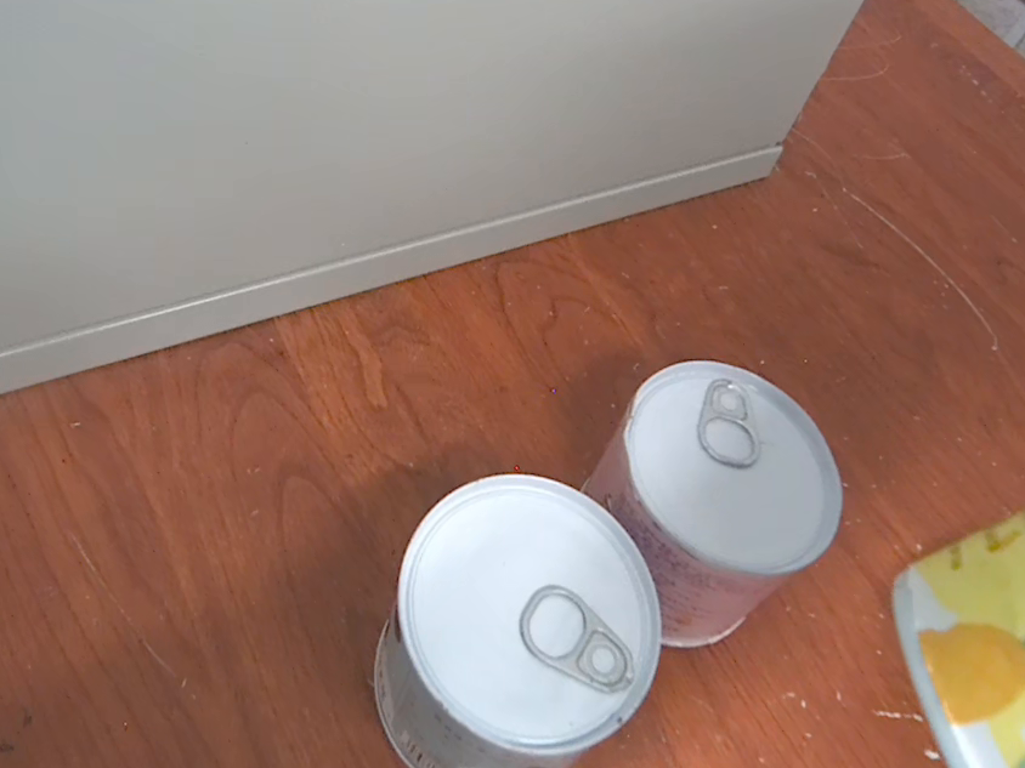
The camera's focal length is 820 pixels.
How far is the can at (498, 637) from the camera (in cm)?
22.3
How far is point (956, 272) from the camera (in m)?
0.45
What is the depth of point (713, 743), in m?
0.28
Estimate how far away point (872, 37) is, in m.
0.57
